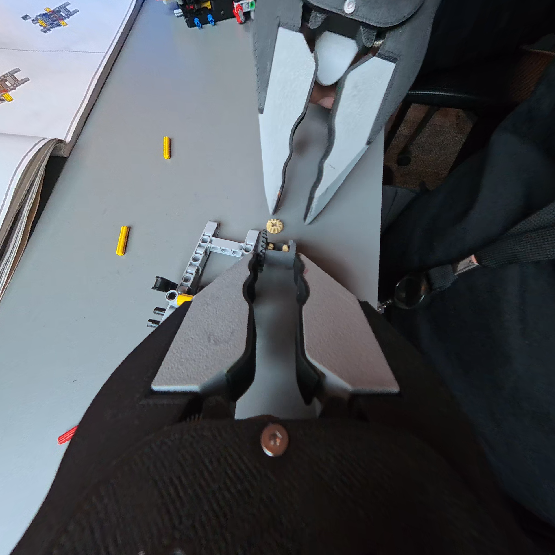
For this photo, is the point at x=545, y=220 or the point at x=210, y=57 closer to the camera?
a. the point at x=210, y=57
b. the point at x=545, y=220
b
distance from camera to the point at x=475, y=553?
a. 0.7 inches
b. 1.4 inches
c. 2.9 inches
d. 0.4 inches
b
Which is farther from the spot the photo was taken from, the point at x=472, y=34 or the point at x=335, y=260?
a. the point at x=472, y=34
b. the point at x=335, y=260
a
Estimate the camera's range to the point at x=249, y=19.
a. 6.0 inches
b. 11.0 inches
b
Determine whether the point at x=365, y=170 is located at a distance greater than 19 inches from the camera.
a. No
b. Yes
a
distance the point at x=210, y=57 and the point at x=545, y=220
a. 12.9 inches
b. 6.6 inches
a
